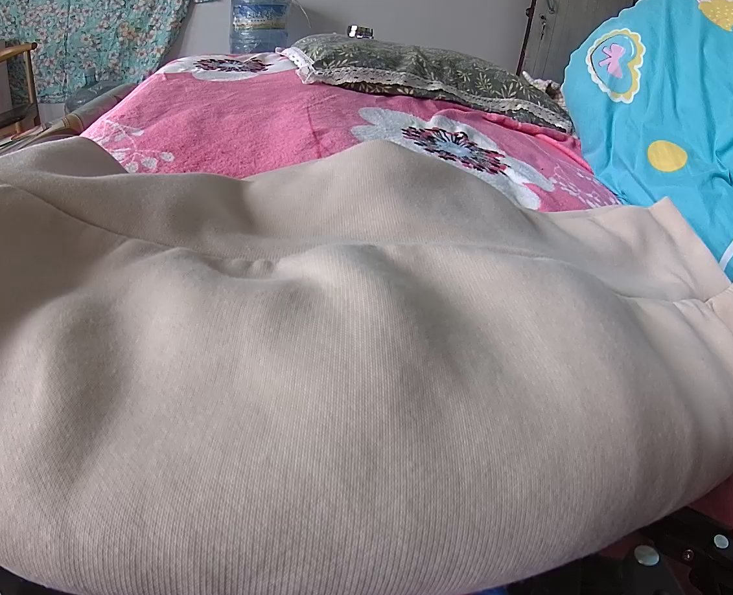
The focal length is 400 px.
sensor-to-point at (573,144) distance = 62.1 centimetres
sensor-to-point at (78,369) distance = 6.1 centimetres
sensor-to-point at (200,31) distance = 144.4 centimetres
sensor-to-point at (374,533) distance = 4.9 centimetres
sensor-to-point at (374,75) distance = 52.9 centimetres
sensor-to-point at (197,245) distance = 12.3 centimetres
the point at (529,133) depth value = 62.0 centimetres
